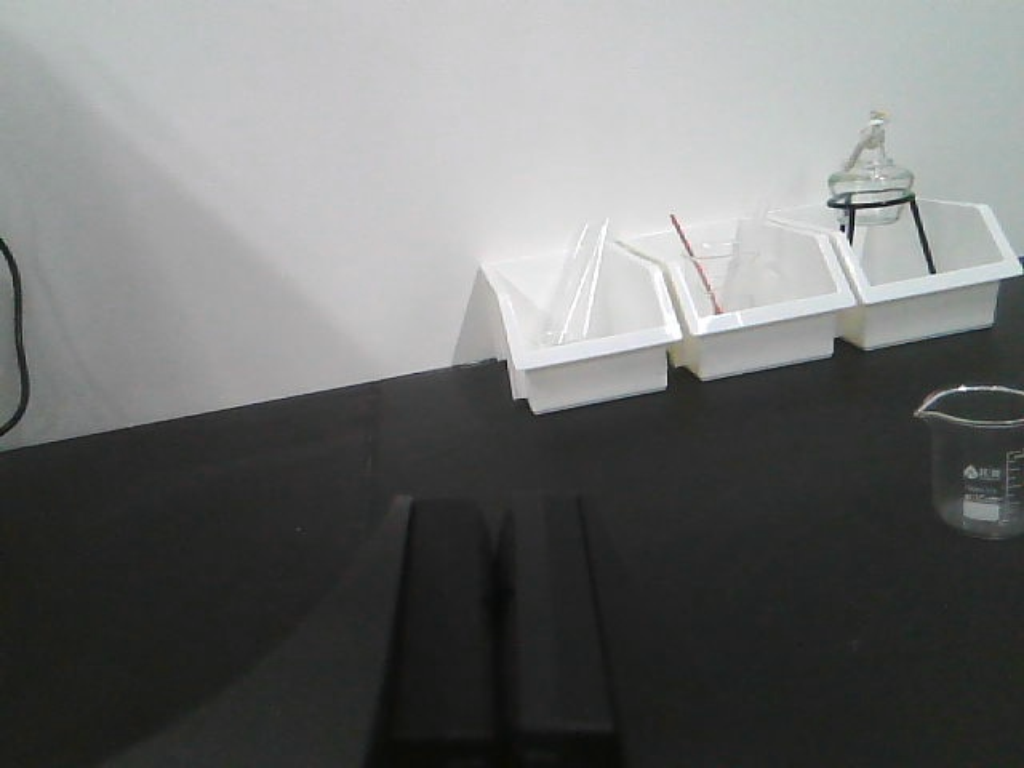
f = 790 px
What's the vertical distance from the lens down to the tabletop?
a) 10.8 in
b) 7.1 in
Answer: a)
